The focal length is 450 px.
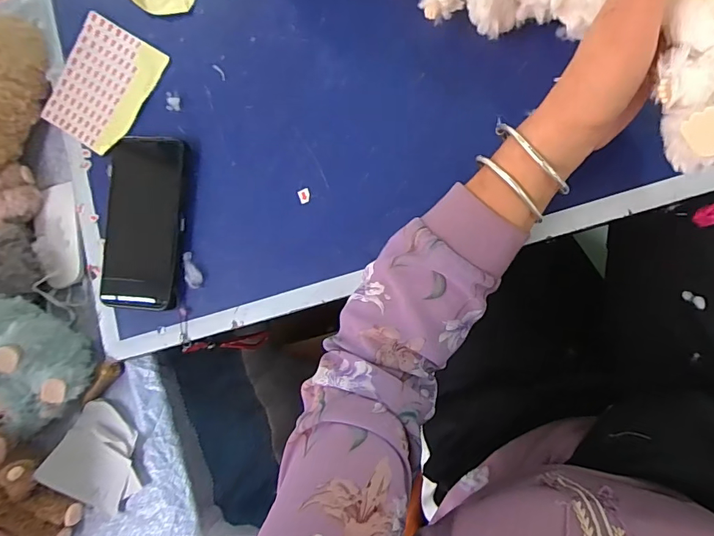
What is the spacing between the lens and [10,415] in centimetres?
48.8

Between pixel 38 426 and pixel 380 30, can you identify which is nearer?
pixel 380 30

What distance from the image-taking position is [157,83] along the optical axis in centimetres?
48.8

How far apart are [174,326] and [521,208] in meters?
0.341

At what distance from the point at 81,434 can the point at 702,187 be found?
625 mm

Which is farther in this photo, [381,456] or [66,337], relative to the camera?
[66,337]

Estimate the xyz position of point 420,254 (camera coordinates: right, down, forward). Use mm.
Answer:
(48, -9, 323)

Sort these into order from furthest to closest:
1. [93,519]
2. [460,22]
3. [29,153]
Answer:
[29,153]
[93,519]
[460,22]

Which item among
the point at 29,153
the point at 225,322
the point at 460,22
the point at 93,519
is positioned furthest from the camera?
the point at 29,153

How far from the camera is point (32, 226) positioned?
55.1 cm

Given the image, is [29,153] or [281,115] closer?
[281,115]

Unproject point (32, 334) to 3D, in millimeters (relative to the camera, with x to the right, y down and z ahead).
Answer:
(-309, 67, 481)

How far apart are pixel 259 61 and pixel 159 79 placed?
106 millimetres

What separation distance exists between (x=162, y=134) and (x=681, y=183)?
0.471 metres

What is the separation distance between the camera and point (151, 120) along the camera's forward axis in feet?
1.596

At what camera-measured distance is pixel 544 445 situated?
1.318ft

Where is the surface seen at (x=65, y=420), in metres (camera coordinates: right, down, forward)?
(-0.299, 0.161, 0.507)

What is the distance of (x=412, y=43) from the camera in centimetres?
40.2

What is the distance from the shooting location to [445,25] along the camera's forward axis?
38.6 centimetres

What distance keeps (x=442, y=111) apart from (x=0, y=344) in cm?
46.3

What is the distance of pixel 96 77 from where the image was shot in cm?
51.0

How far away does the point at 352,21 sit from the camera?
42.5 centimetres

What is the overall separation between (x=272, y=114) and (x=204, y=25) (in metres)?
0.120
